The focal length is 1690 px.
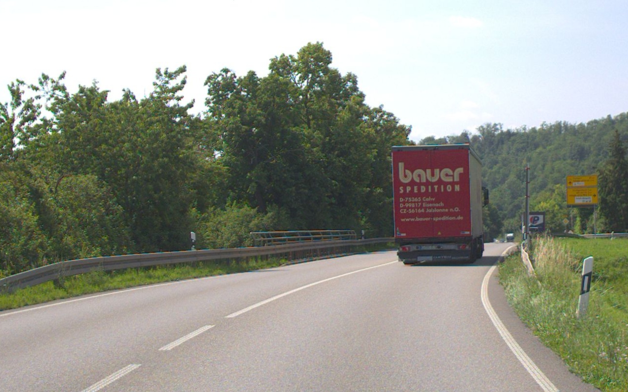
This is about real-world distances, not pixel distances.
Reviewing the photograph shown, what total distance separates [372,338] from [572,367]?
409 cm

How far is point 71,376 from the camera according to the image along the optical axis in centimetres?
1532

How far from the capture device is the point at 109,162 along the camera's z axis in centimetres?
5466

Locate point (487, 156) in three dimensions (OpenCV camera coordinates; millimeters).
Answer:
(5556, -1250, 53939)

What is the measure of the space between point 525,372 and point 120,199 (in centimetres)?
3766

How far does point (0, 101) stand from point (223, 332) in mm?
38439

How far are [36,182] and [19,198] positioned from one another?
10.9ft

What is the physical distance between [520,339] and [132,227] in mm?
33449

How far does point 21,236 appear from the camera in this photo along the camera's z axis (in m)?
39.8

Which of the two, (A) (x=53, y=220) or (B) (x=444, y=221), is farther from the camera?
(B) (x=444, y=221)

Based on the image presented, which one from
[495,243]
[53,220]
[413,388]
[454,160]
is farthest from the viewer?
[495,243]

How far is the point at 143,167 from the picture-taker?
179ft

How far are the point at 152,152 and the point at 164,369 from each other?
38.5m

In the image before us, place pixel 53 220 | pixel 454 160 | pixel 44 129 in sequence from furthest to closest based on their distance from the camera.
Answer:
1. pixel 44 129
2. pixel 454 160
3. pixel 53 220

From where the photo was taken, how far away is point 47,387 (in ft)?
46.9

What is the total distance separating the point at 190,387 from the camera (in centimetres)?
1433

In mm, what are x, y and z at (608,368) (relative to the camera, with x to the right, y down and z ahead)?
(2798, 1628, 15960)

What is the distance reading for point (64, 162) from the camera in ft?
180

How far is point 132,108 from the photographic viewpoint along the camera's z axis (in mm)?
56901

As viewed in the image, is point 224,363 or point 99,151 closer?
point 224,363

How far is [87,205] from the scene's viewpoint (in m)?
50.2

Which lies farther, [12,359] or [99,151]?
[99,151]

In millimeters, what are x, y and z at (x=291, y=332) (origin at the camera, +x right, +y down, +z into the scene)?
(-275, 1676, 20828)
